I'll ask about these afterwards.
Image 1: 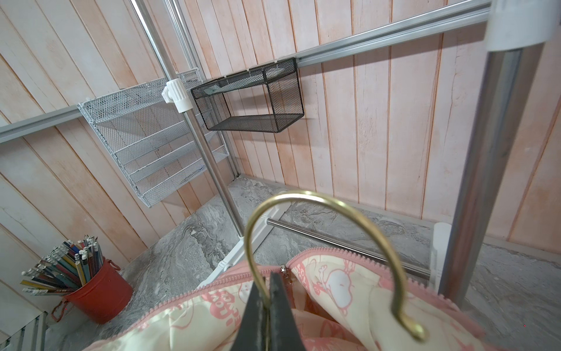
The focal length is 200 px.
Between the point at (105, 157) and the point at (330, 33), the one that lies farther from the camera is the point at (105, 157).
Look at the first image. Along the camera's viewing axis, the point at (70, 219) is 570 millimeters out.
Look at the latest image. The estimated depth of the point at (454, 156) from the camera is 382 millimeters.
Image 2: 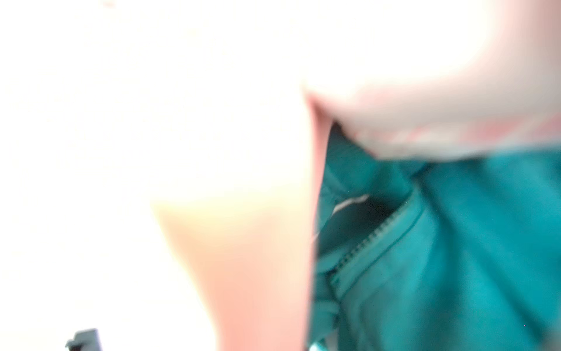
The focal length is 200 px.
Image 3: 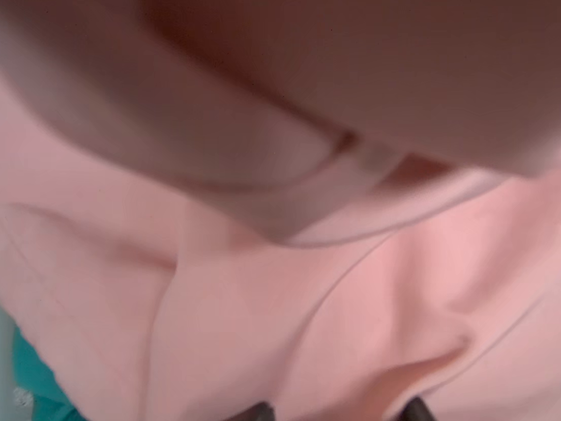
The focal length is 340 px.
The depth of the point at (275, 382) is 92 millimeters.
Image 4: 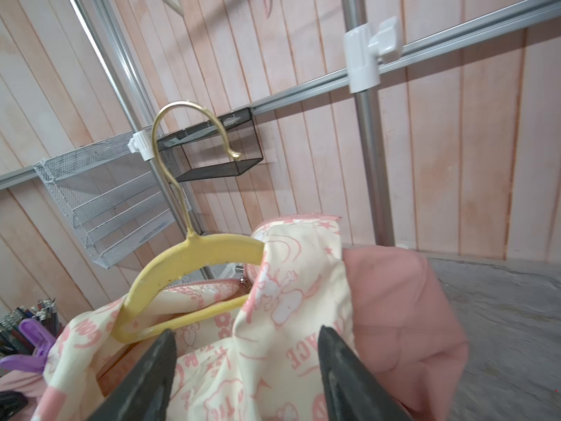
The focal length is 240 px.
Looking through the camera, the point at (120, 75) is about 719 millimeters away.
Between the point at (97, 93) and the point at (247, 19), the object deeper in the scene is the point at (97, 93).
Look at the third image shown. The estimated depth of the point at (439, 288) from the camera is 90 millimeters.
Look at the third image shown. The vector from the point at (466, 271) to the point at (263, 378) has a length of 64 millimeters.
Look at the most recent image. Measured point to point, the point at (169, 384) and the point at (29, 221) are 777 millimeters apart.
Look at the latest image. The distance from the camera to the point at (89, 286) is 660 millimeters.
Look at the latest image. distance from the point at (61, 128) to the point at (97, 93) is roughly 151 millimeters
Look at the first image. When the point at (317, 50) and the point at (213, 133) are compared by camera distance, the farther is the point at (213, 133).
